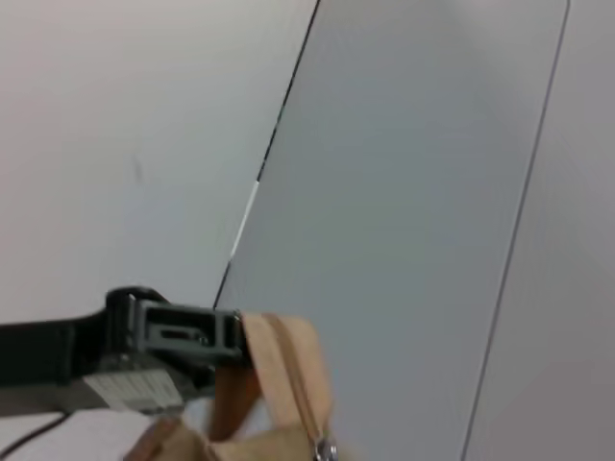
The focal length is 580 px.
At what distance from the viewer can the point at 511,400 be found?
1.703 feet

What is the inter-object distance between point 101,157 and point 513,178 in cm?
48.1

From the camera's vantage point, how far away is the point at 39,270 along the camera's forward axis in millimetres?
688

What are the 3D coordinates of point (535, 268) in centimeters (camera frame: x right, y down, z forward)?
(20.7, 3.4, 54.6)

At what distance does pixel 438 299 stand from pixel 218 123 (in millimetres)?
402

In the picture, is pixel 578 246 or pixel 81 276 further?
pixel 81 276

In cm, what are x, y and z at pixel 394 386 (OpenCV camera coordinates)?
(8.3, 15.9, 60.0)

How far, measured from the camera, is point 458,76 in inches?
26.81

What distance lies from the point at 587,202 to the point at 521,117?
0.408ft

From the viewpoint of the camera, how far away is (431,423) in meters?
0.56

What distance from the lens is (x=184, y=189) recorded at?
79.0 centimetres

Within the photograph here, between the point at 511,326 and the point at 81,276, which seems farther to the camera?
the point at 81,276

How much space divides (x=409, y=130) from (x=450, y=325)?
24.6 centimetres

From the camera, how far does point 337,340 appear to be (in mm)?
668

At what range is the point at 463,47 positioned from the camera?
27.27 inches

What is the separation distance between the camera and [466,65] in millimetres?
680

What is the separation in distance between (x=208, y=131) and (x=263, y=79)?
0.12 metres

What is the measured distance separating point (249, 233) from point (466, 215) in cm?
33.9

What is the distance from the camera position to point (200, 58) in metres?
0.79

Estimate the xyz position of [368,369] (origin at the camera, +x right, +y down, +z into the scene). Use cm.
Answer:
(5.9, 14.8, 62.8)

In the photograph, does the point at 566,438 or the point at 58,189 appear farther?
the point at 58,189
